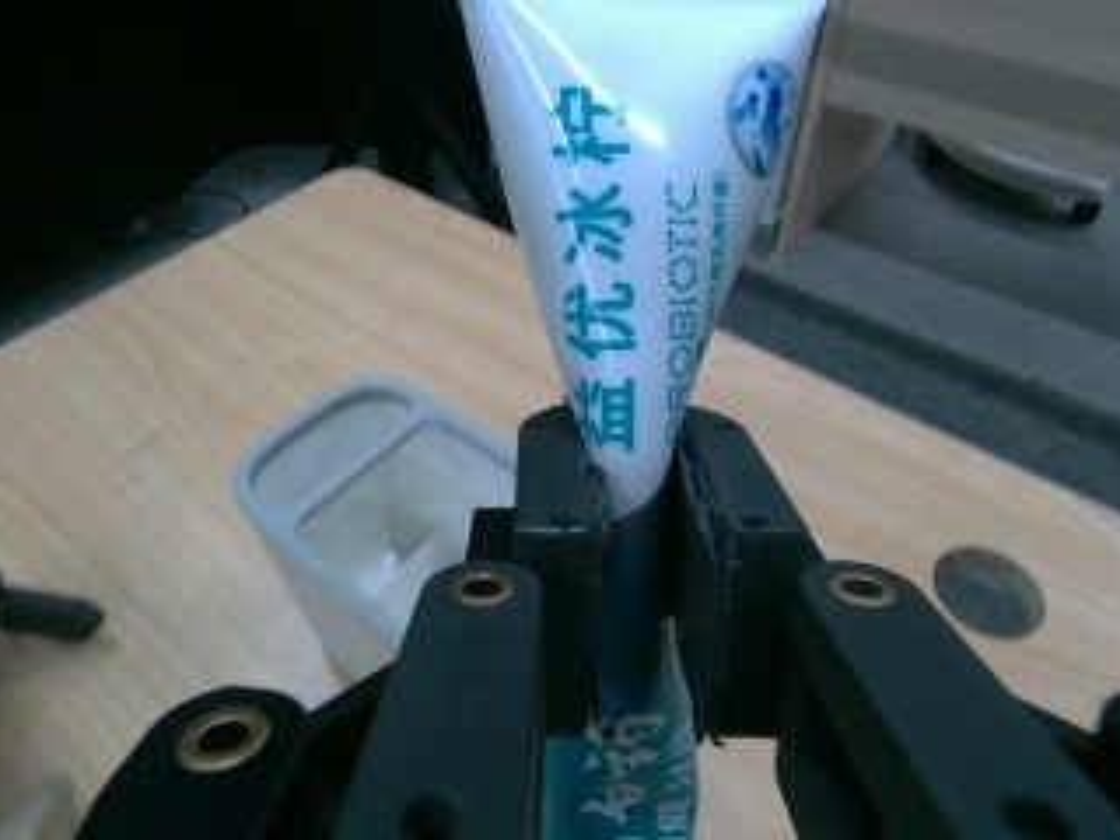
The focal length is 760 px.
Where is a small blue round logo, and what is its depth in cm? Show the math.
Position in the image: (764, 85)
Edges: (761, 64), (761, 176)
Apparent size = 176 − 64 = 112 px
Physical size ≈ 1.0 cm
Depth = focal length × physical size / apparent size = 760 × 1.0 / 112 = 6.8 cm
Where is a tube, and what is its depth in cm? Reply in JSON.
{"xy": [638, 89], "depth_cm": 7.1}
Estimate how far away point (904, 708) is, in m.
0.055
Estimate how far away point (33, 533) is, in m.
0.386
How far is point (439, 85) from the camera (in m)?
1.612
